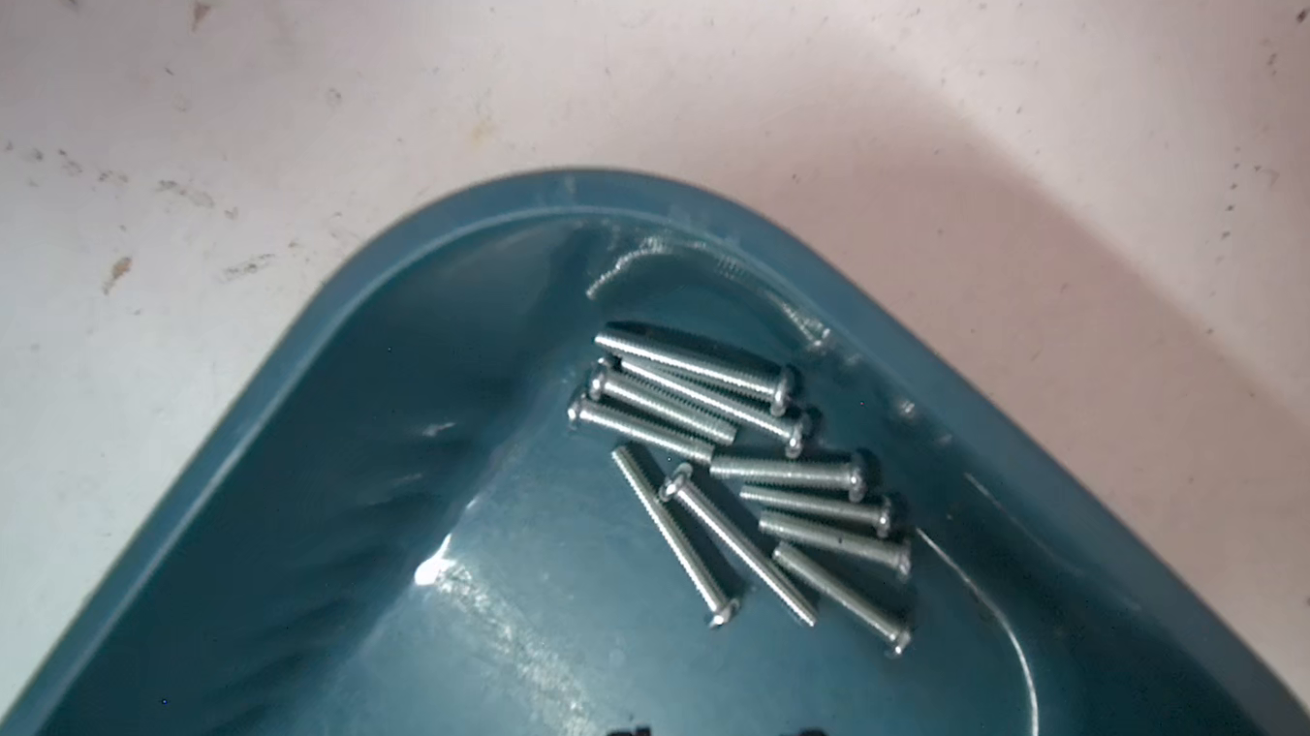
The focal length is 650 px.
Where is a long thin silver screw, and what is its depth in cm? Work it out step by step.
Location: (789, 556)
Opposite edges: (777, 544), (907, 645)
Span in the image = sqrt((907 - 777)**2 + (645 - 544)**2) = 165 px
Physical span ~ 3.4 cm
Distance = focal length * physical span / span in the image = 650 * 3.4 / 165 = 13.4 cm
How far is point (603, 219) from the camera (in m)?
0.090
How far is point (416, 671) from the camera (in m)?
0.155
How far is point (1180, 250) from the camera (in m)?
0.136
